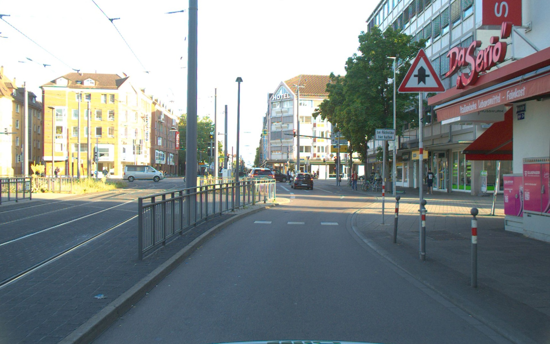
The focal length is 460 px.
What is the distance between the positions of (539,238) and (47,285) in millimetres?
9729

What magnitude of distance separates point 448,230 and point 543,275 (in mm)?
5239

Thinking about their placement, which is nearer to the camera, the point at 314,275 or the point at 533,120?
the point at 314,275

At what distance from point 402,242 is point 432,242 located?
63cm

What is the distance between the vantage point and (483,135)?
563 inches

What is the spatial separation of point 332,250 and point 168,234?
3216 millimetres

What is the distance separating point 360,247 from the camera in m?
9.65

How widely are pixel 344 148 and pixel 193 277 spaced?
47245 millimetres

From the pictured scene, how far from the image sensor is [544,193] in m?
10.0

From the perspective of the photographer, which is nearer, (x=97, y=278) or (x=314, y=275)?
(x=97, y=278)

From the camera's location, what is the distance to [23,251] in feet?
27.0

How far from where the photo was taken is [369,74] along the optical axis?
35153 millimetres

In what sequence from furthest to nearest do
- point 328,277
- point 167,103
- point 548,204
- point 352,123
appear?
point 352,123
point 167,103
point 548,204
point 328,277

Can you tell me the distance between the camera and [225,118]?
37550 mm

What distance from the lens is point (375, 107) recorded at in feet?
107

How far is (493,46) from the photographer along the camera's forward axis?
9.81m

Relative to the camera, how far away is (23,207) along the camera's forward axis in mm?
17709

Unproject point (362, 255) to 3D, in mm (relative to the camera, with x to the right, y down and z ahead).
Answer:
(1560, 1547, 8721)

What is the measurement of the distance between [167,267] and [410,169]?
3806cm

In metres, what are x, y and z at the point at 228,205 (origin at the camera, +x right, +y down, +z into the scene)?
(-1.66, 1.10, 14.97)

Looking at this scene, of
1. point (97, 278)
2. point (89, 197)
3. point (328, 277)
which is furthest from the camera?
point (89, 197)

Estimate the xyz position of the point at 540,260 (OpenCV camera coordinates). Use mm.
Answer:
(4434, 1478, 7867)
